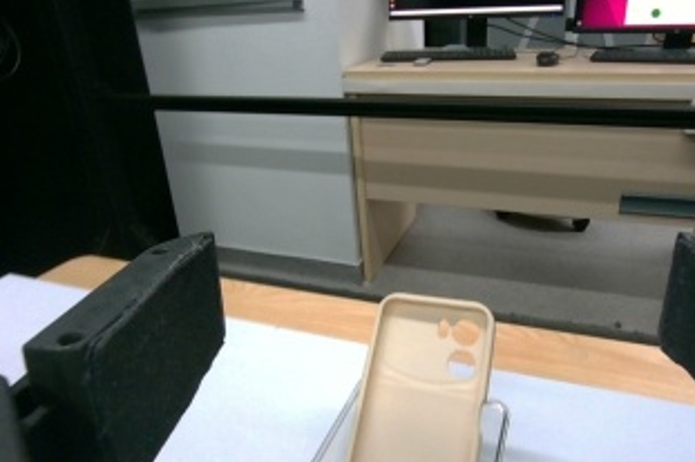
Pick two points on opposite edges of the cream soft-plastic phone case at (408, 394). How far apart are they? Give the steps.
Real size ≈ 7.7 cm
Edge pixels: (363, 388), (480, 404)
Size in pixels = √((480 − 363)² + (404 − 388)²) = 118 px
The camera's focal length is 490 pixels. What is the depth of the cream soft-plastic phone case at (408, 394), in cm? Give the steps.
Distance from the camera = focal length × real size / size in pixels = 490 × 7.7 / 118 = 32.0 cm
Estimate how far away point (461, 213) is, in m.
2.296
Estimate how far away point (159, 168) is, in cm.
149.0
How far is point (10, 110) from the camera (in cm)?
133.4
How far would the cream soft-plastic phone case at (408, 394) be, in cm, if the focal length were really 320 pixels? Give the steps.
Distance from the camera = focal length × real size / size in pixels = 320 × 7.7 / 118 = 20.9 cm
